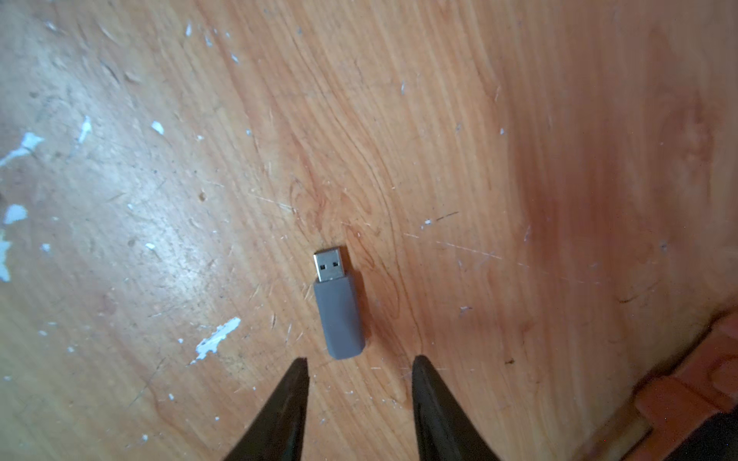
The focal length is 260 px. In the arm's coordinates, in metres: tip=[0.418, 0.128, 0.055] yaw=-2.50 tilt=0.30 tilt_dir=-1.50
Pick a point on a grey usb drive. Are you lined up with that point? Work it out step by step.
Grey usb drive: pixel (339, 310)
Going straight down, the gripper lands at: (352, 320)
Gap right in the picture ≈ -0.006 m
Gap up in the picture ≈ 0.006 m
Picture right, in the arm's axes = (cos(yaw), sin(yaw)) = (cos(-2.50), sin(-2.50)) = (-0.801, -0.598)
Picture up, in the arm's axes = (-sin(yaw), cos(yaw)) = (0.598, -0.801)
Move = gap right × picture right + gap up × picture up = -0.006 × (-0.801, -0.598) + 0.006 × (0.598, -0.801) = (0.008, -0.001) m
Target = tip + move = (0.418, 0.128) + (0.008, -0.001) = (0.426, 0.127) m
Distance to move = √(0.008² + (-0.001)²) = 0.008 m
Lined up (within 0.02 m)? 0.008 < 0.02, so yes
